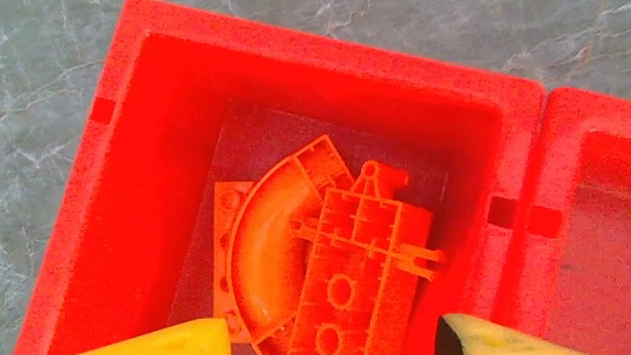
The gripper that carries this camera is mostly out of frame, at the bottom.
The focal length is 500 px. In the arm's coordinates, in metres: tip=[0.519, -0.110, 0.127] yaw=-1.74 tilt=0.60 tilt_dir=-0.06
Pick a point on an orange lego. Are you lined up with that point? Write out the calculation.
Orange lego: at (368, 257)
Spot straight below the gripper: (343, 298)
Offset right in the picture ~ 0.008 m
Offset up in the picture ~ 0.013 m
Picture right, in the arm's axes = (cos(yaw), sin(yaw)) = (cos(-1.74), sin(-1.74)) = (-0.168, -0.986)
Picture up, in the arm's axes = (-sin(yaw), cos(yaw)) = (0.986, -0.168)
Move = offset right * picture right + offset up * picture up = 0.008 * (-0.168, -0.986) + 0.013 * (0.986, -0.168) = (0.011, -0.010) m
New position = tip + move = (0.519, -0.110) + (0.011, -0.010) = (0.530, -0.120) m
Distance to move = sqrt(0.011**2 + (-0.010)**2) = 0.015 m
Lined up (within 0.02 m)? 0.015 < 0.02, so yes
